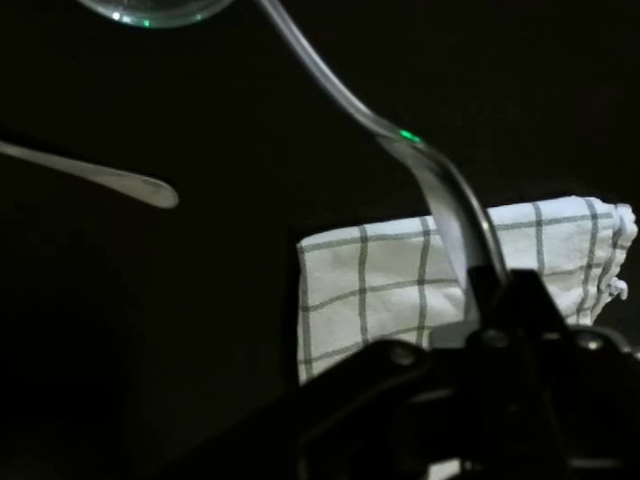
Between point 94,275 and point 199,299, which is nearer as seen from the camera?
point 94,275

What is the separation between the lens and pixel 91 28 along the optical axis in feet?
1.009

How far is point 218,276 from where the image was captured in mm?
387

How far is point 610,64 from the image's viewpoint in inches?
15.39

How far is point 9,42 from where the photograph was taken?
301mm

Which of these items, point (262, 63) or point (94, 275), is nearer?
point (262, 63)

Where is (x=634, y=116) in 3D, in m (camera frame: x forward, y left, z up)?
(0.414, -0.203, 0.080)

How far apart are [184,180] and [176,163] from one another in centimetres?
1.0

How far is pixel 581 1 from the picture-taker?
1.200ft

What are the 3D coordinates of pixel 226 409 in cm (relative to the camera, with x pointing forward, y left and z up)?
(43.7, 6.0, -11.0)

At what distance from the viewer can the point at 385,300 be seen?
41.1 cm

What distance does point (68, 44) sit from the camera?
1.011 ft

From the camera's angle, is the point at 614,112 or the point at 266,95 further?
the point at 614,112

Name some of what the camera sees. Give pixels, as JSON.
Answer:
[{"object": "silver spoon", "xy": [329, 80]}]

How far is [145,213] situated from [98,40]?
90 mm

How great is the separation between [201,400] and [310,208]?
5.72 inches

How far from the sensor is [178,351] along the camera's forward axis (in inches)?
15.94

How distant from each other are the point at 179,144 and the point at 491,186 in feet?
0.623
